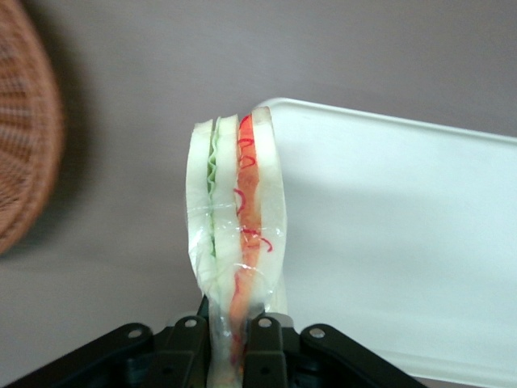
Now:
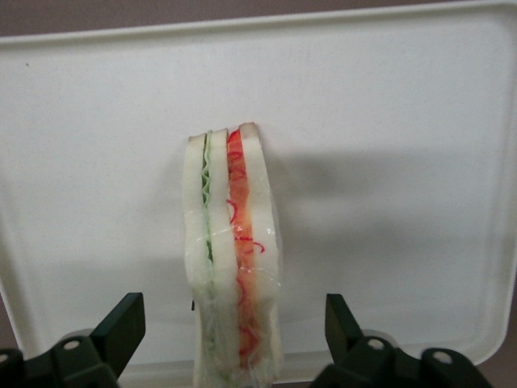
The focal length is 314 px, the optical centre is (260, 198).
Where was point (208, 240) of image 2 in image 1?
moved
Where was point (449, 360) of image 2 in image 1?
on the gripper
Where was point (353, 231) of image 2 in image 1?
[475, 276]
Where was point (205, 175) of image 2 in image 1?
moved
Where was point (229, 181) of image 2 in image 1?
moved
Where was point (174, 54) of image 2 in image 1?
[403, 134]
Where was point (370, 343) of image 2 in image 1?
on the gripper
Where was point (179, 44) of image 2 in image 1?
[409, 129]
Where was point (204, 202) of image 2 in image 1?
moved
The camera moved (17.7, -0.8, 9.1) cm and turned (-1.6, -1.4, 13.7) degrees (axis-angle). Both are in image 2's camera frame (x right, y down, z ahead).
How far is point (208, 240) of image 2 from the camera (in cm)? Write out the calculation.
Same point in image 1: it moved, so can't triangulate
Depth by eye ≈ 15.7 cm
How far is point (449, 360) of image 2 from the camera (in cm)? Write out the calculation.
Same point in image 1: it moves with the camera, so can't triangulate
Depth by eye ≈ 9.3 cm
